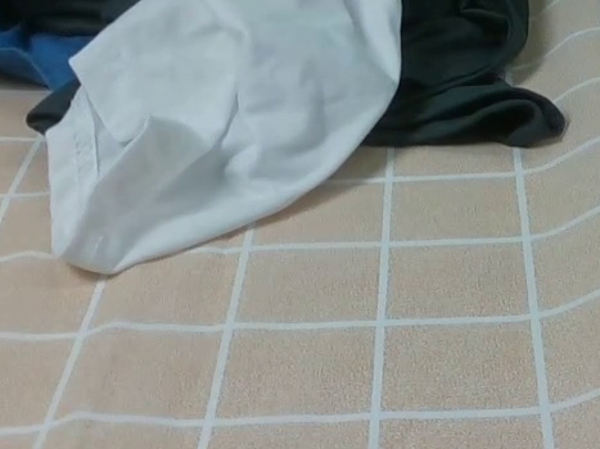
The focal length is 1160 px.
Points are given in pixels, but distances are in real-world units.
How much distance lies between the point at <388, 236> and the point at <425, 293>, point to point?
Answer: 32 millimetres
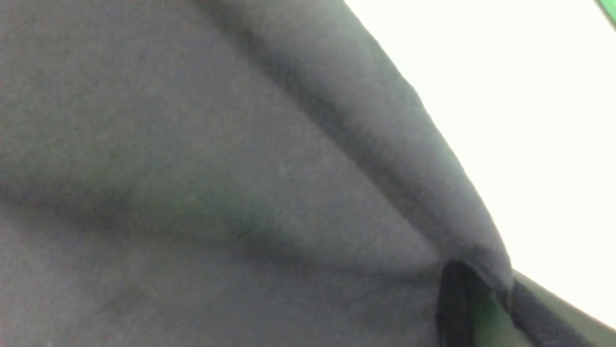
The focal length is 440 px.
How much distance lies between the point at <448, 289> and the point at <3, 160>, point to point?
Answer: 142 millimetres
